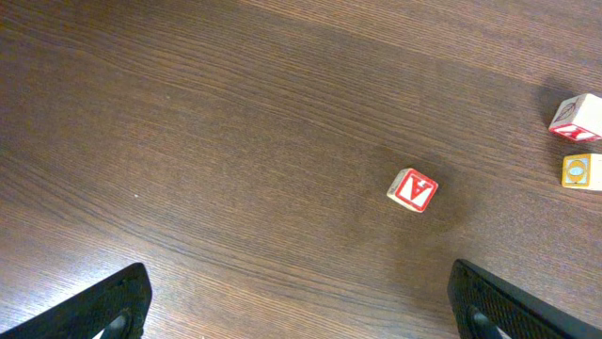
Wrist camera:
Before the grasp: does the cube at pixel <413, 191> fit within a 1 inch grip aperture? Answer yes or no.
No.
